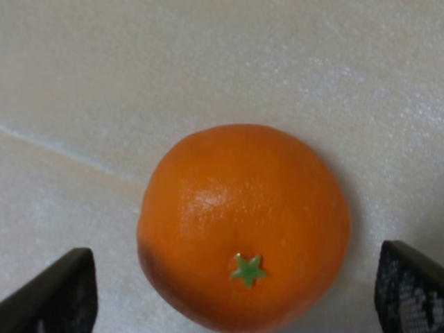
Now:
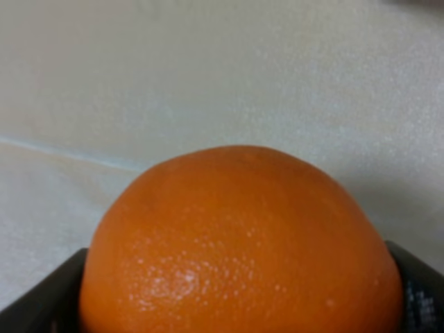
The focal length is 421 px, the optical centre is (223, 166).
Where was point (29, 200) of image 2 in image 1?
[75, 227]
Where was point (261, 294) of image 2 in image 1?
moved
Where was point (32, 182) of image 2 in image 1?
[85, 204]
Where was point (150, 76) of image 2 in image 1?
[274, 105]
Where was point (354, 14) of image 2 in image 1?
out of view
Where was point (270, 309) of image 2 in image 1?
moved
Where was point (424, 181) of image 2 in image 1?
out of view
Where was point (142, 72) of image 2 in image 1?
[265, 97]
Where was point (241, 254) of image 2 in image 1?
moved
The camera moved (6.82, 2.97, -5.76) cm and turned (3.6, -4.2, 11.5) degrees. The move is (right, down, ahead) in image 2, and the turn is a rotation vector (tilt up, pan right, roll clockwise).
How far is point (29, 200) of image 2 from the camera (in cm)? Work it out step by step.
In image 1: (75, 227)
Lens distortion: small
With the camera's turn undone = (75, 227) rotated by (-3.6, 4.2, -11.5) degrees = (124, 278)
Shift in x = 124 − 29 = 95 px
Pixels from centre = 124 − 223 = -99 px
Depth = (focal length × move right − pixels from centre × move ahead) / shift = (421 × 6.82 − (-99) × (-5.76)) / 95 = (2871.22 − 570.24) / 95 = 2300.98 / 95 = 24.2 cm
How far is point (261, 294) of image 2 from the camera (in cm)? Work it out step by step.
In image 1: it moved, so can't triangulate
Estimated depth ≈ 7.5 cm
